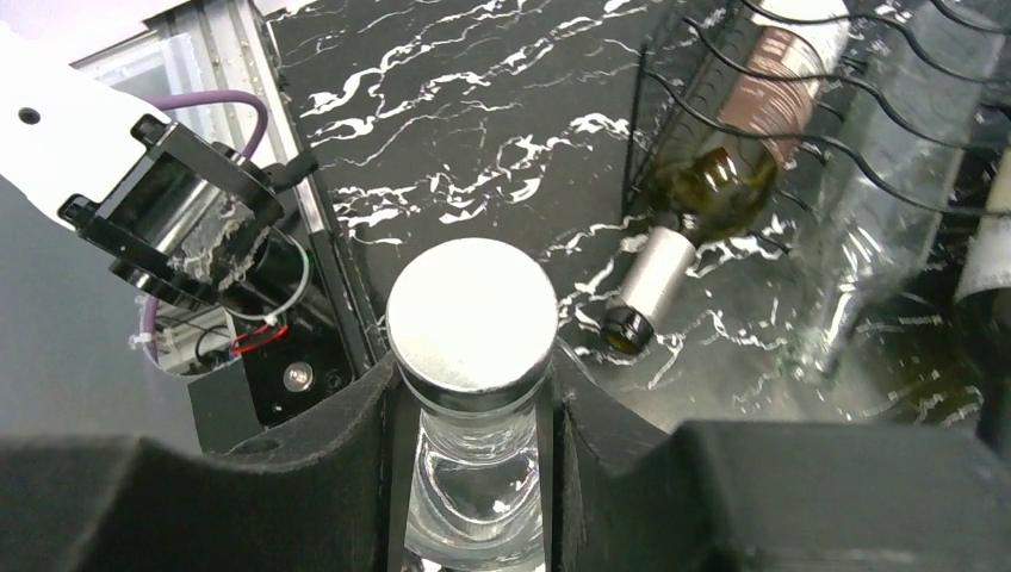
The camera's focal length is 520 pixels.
Input: Towing the bottle at (711, 178) and the silver cap at (472, 306) away from the lens together, is the silver cap at (472, 306) the trailing one?
Output: yes
Input: If the bottle at (711, 178) is dragged toward the silver cap at (472, 306), which side of the bottle at (711, 178) trails, right or left?
Output: right
Input: If a pointer moved straight across the picture from right to left, would it pass the bottle at (711, 178) before the silver cap at (472, 306)?
Output: yes
